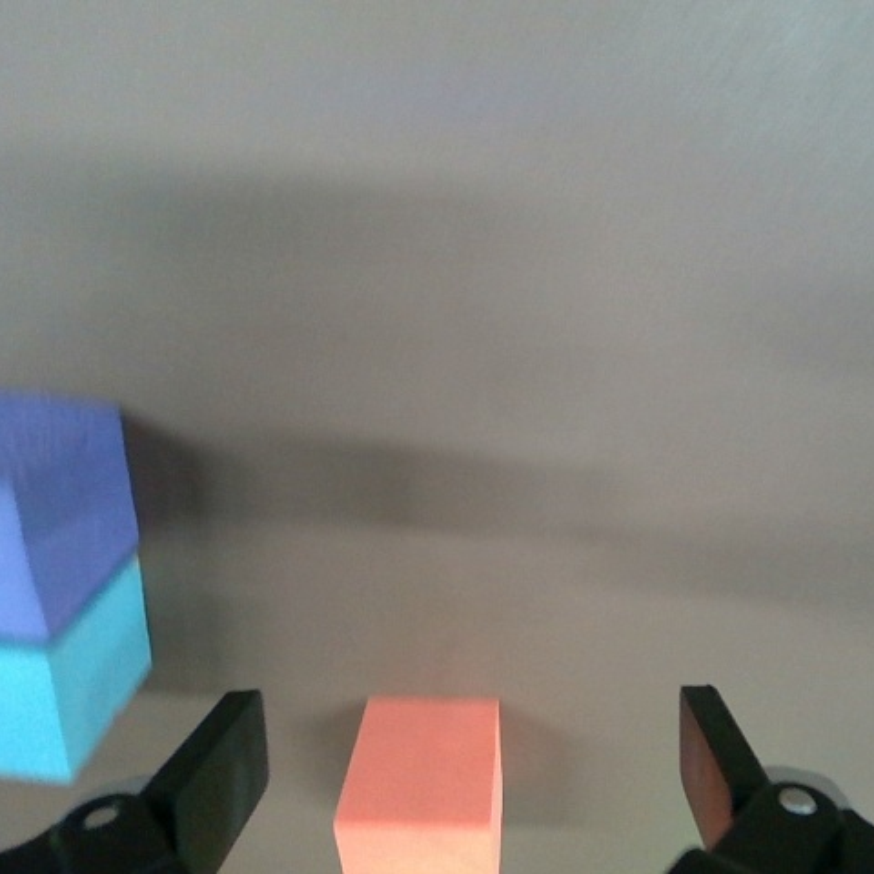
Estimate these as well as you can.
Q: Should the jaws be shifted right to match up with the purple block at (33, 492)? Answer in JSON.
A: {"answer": false}
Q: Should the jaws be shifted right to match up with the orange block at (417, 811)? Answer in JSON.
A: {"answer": false}
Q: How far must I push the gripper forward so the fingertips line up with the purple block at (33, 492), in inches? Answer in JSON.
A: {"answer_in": 2.1}
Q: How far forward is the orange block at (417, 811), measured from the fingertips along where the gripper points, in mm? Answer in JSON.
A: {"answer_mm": 85}
